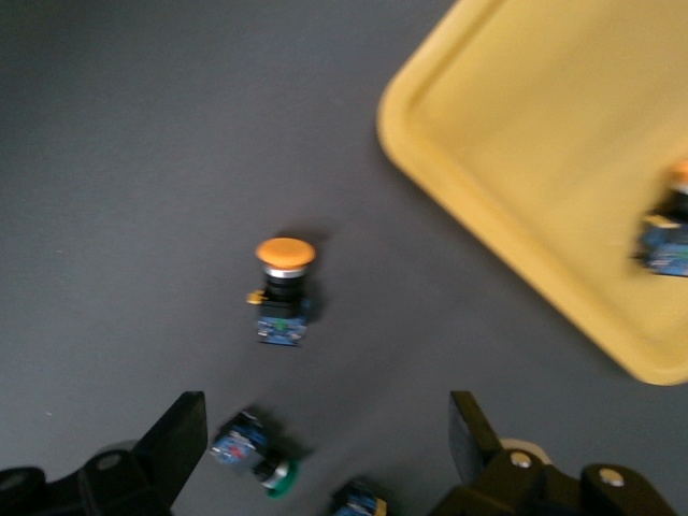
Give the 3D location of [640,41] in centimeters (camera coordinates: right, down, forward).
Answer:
(18.9, -14.1, 26.6)

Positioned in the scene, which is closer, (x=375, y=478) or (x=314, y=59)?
(x=314, y=59)

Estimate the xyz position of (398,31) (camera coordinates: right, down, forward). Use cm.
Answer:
(3.3, -14.5, 26.4)

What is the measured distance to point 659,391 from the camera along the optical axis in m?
0.374

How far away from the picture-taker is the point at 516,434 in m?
0.390

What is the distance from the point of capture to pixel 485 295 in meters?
0.335

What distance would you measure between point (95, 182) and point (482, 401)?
0.364 meters

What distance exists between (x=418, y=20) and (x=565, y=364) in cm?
30.1

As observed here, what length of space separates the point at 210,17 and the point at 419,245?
0.685 feet

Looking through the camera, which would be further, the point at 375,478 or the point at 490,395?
the point at 375,478

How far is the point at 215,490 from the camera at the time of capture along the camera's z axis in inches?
16.22

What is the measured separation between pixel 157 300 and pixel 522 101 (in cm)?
30.9

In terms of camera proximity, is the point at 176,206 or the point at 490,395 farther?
the point at 490,395

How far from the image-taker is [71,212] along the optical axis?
0.305 m

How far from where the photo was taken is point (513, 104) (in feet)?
0.913

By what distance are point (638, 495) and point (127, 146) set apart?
0.321 meters

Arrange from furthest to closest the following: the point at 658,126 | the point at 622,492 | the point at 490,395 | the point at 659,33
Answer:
the point at 490,395
the point at 658,126
the point at 659,33
the point at 622,492

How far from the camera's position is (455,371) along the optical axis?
14.24 inches

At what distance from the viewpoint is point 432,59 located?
0.244m

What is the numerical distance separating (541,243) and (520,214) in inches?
1.18

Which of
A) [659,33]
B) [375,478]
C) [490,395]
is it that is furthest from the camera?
[375,478]

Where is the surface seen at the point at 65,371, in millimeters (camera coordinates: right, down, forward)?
(-245, 97, 357)

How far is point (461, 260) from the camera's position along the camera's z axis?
32.3 cm
